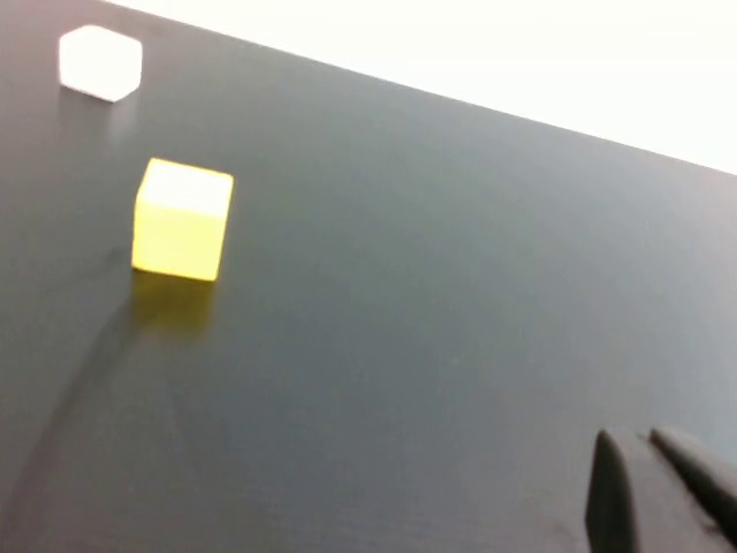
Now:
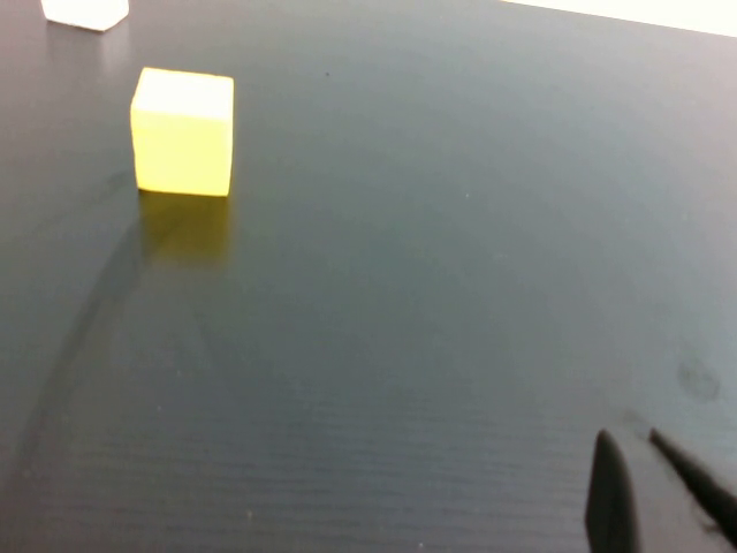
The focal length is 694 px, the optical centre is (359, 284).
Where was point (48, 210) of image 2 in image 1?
[48, 280]
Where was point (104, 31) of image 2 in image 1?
[114, 102]
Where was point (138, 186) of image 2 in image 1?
[133, 264]
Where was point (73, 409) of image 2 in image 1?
[54, 481]
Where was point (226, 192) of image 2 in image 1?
[213, 277]
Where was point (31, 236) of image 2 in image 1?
[30, 306]
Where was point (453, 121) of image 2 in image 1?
[427, 223]
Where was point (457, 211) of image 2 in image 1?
[422, 313]
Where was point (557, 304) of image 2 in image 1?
[502, 413]
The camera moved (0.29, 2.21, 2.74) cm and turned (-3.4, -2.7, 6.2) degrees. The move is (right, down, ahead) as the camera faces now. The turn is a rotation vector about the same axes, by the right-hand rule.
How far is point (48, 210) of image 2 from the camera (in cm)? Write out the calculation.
Match in image 1: (48, 280)
Lens distortion: small
Without the rotation = (48, 280) rotated by (3.4, 2.7, -6.2) degrees = (85, 271)
Shift in y = 271 - 210 = 61 px
Pixels from centre = 271 - 284 = -13 px
Depth = (focal length * move down - pixels from centre * move ahead) / shift = (694 * 2.21 - (-13) * 2.74) / 61 = (1533.74 - (-35.62)) / 61 = 1569.36 / 61 = 25.7 cm
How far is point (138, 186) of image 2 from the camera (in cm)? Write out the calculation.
Match in image 1: (133, 264)
Lens distortion: small
Without the rotation = (133, 264) rotated by (3.4, 2.7, -6.2) degrees = (165, 246)
Shift in y = 246 - 186 = 60 px
Pixels from centre = 246 - 284 = -38 px
Depth = (focal length * move down - pixels from centre * move ahead) / shift = (694 * 2.21 - (-38) * 2.74) / 60 = (1533.74 - (-104.12)) / 60 = 1637.86 / 60 = 27.3 cm
